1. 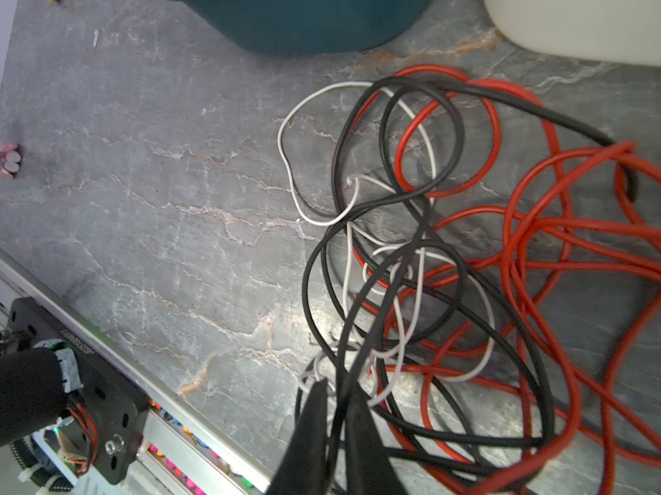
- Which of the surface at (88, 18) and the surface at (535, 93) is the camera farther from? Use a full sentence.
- Checking the surface at (88, 18) against the surface at (535, 93), the farther from the camera turns out to be the surface at (88, 18).
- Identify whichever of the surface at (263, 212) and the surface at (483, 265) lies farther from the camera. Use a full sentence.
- Of the surface at (263, 212) and the surface at (483, 265), the one with the larger depth is the surface at (263, 212).
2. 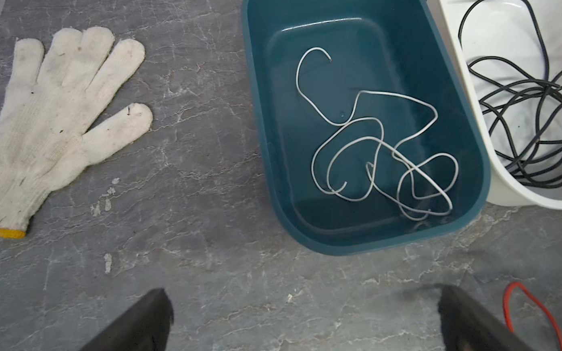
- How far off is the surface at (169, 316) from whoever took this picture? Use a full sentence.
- The camera sees the surface at (169, 316) at a depth of 10.5 cm.
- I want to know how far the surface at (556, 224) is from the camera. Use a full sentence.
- From the lens, the surface at (556, 224) is about 23.9 cm away.
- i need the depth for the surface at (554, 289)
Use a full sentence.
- From the viewpoint of this photo, the surface at (554, 289) is 22.7 cm away.
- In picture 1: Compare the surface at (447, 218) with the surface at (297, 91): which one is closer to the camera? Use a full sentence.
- From the camera's viewpoint, the closer of the surface at (447, 218) and the surface at (297, 91) is the surface at (447, 218).
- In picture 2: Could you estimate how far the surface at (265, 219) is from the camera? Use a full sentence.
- The camera sees the surface at (265, 219) at a depth of 25.6 cm.
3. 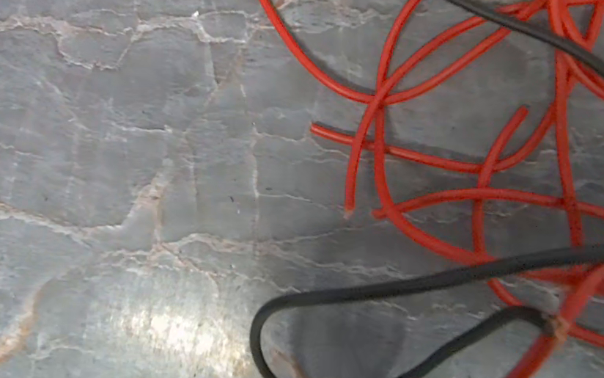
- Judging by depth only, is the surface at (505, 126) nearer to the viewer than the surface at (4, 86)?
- yep
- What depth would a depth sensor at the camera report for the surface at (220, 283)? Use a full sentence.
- The distance between the lens and the surface at (220, 283) is 17.5 cm.
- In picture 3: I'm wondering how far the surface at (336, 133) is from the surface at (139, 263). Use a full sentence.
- The distance separating the surface at (139, 263) and the surface at (336, 133) is roughly 8.4 cm.
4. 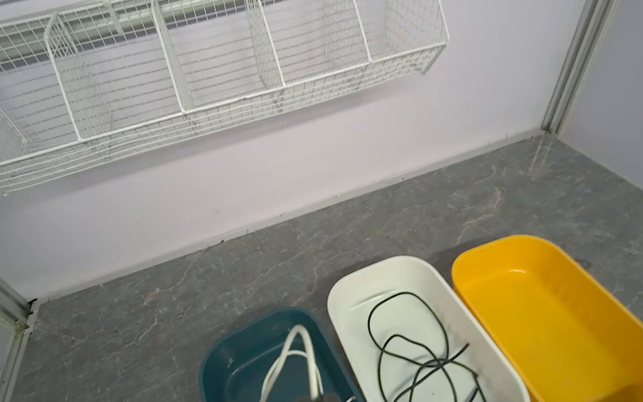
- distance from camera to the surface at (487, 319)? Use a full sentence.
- In camera coordinates, the surface at (487, 319) has a depth of 48.3 cm.
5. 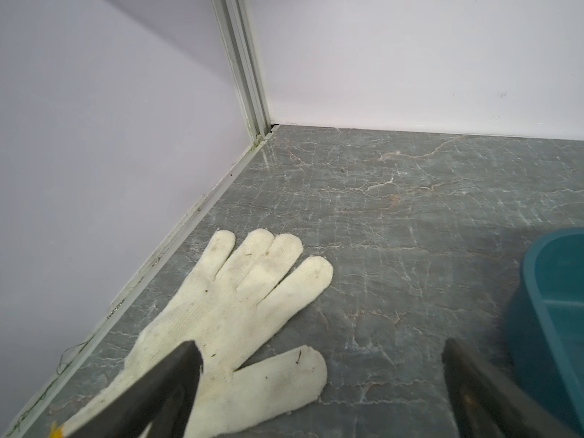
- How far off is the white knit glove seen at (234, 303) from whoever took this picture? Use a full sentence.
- From the lens, the white knit glove seen at (234, 303) is about 22.0 cm away.
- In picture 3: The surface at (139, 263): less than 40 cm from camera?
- yep
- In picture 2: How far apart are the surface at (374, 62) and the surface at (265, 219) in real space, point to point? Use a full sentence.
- The straight-line distance between the surface at (374, 62) and the surface at (265, 219) is 19.2 cm.
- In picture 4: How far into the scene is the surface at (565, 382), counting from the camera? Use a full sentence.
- In camera coordinates, the surface at (565, 382) has a depth of 41.6 cm.
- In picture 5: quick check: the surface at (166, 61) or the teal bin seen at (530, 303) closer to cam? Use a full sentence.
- Between the surface at (166, 61) and the teal bin seen at (530, 303), the one more in the foreground is the teal bin seen at (530, 303).
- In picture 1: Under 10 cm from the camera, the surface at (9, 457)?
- nope
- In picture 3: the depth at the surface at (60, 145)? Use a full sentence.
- The range from the camera to the surface at (60, 145) is 18.3 cm.
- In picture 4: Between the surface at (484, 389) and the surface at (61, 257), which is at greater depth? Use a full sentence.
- For the surface at (484, 389) versus the surface at (61, 257), the deeper object is the surface at (61, 257).
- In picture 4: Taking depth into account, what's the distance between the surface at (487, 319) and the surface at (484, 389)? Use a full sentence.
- From the surface at (487, 319) to the surface at (484, 389) it is 9.8 cm.
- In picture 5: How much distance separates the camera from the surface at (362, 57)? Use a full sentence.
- The distance between the lens and the surface at (362, 57) is 36.5 cm.
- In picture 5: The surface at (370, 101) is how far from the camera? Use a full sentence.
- The camera sees the surface at (370, 101) at a depth of 39.9 cm.
